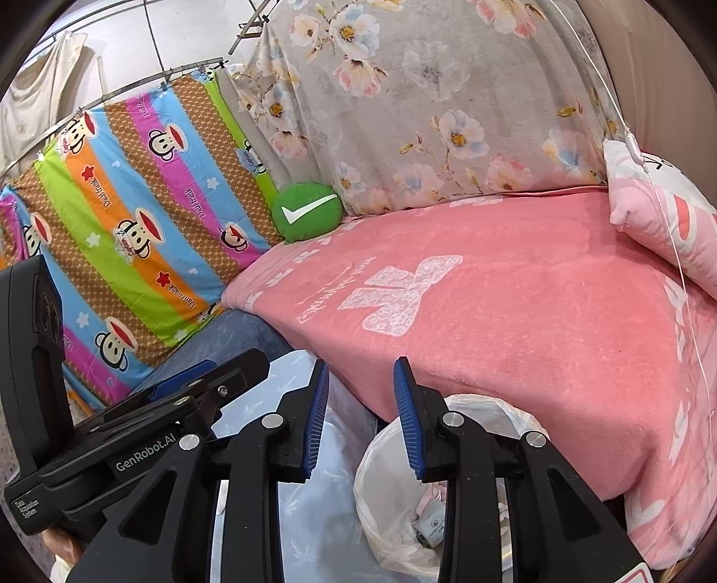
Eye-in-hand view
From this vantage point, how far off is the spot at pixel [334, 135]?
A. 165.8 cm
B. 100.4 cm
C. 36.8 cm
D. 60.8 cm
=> B
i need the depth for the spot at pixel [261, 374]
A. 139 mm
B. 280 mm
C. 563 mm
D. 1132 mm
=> A
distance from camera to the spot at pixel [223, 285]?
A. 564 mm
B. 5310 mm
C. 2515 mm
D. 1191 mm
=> D
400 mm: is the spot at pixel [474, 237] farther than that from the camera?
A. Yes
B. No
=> A
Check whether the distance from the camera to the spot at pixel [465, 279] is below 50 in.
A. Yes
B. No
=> A
